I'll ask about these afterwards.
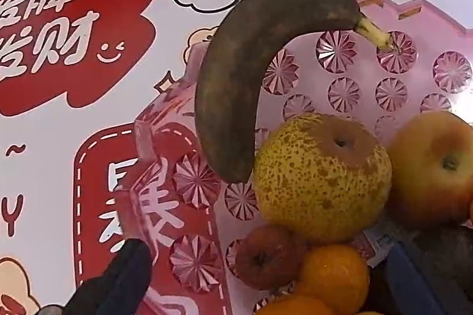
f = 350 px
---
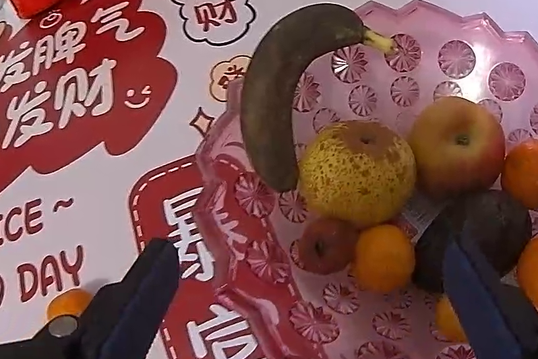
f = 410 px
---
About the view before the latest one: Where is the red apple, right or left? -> Right
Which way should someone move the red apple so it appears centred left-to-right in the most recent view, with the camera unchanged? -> Left
